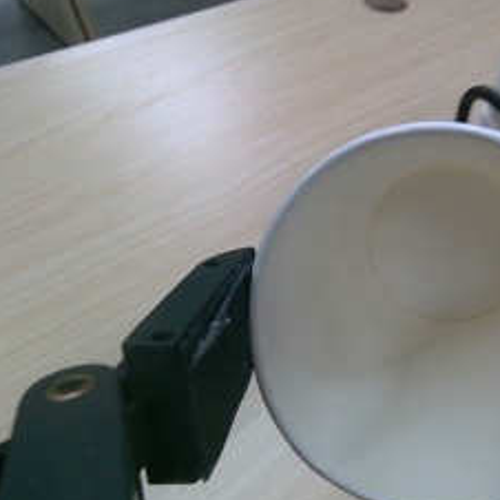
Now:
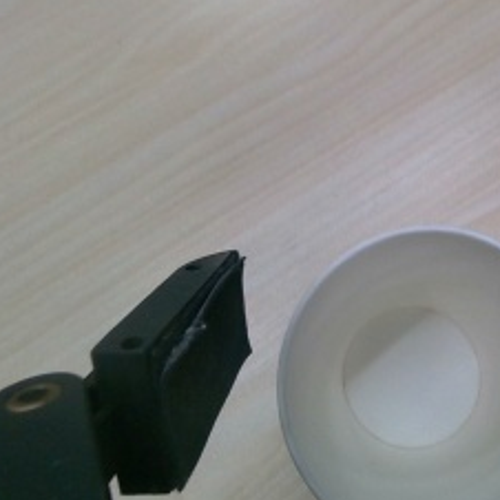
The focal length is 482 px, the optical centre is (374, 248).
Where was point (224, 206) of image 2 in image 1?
[130, 288]
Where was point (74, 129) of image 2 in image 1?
[17, 240]
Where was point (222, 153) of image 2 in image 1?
[133, 253]
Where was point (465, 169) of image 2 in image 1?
hidden
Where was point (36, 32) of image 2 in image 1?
[1, 179]
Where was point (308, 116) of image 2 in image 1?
[201, 229]
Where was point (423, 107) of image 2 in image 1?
hidden
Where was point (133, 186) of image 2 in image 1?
[59, 277]
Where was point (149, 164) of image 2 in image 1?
[74, 262]
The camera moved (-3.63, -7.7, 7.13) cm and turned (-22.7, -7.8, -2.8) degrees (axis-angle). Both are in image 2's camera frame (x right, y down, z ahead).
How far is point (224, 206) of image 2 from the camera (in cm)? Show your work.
In image 1: (130, 288)
Lens distortion: small
Without the rotation = (130, 288) rotated by (22.7, 7.8, 2.8) degrees = (201, 84)
Shift in y = 84 - 206 = -122 px
Pixels from centre = 84 - 248 = -164 px
Depth = (focal length * move down - pixels from centre * move ahead) / shift = (482 * (-7.7) - (-164) * 7.13) / (-122) = (-3711.4 - (-1169.32)) / (-122) = -2542.08 / (-122) = 20.8 cm
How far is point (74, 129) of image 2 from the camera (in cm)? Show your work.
In image 1: (17, 240)
Lens distortion: small
Without the rotation = (17, 240) rotated by (22.7, 7.8, 2.8) degrees = (89, 30)
Shift in y = 30 - 129 = -99 px
Pixels from centre = 30 - 248 = -218 px
Depth = (focal length * move down - pixels from centre * move ahead) / shift = (482 * (-7.7) - (-218) * 7.13) / (-99) = (-3711.4 - (-1554.34)) / (-99) = -2157.06 / (-99) = 21.8 cm
